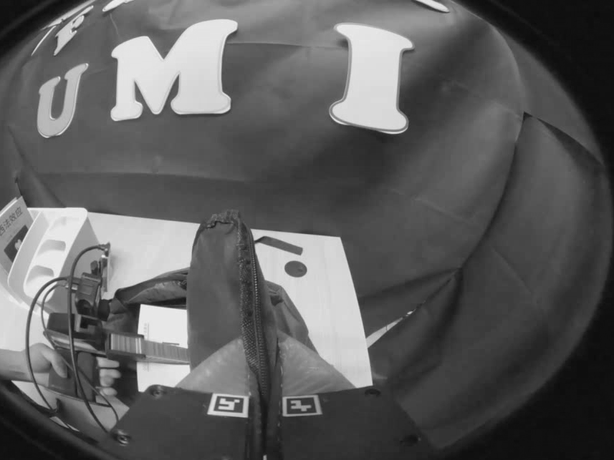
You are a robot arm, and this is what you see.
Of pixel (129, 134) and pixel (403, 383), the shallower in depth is pixel (129, 134).
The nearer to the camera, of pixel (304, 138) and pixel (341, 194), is pixel (304, 138).
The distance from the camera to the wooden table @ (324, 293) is 526 millimeters.
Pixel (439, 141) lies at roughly 461 millimeters from the camera.
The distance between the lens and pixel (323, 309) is 485 millimeters.
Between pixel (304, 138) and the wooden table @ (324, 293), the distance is 395 millimeters.
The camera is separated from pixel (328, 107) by 434 millimeters.
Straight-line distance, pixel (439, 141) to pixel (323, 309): 516 millimeters.
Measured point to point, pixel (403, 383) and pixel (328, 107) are 1046 millimeters apart.
